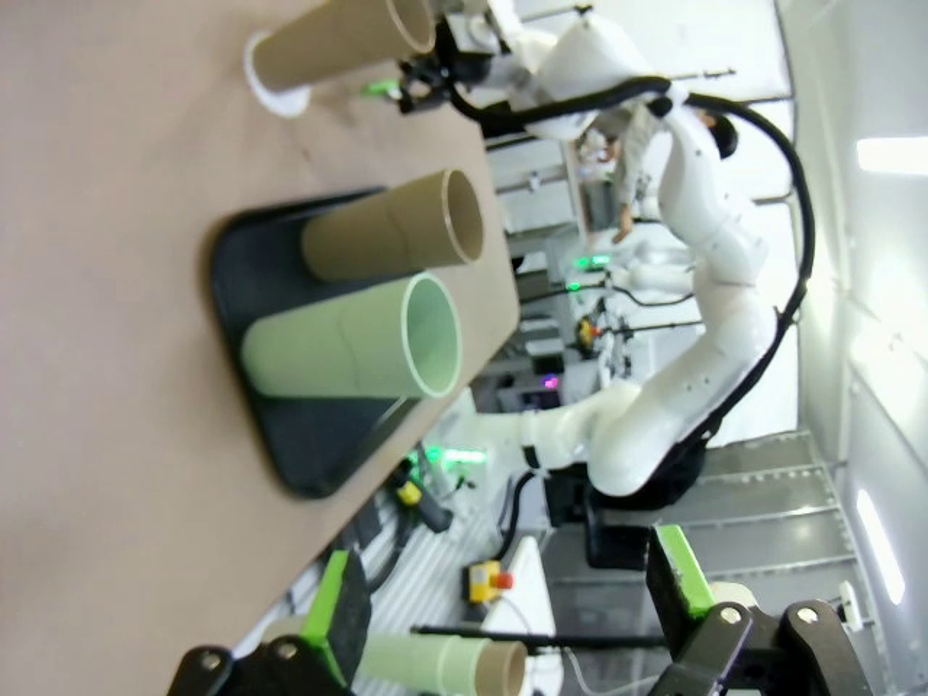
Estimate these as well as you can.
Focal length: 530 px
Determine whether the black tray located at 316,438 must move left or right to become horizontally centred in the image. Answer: Right
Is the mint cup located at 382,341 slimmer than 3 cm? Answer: No
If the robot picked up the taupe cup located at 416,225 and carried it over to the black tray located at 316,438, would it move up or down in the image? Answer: Down
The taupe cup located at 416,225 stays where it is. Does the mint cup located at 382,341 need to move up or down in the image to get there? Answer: Up
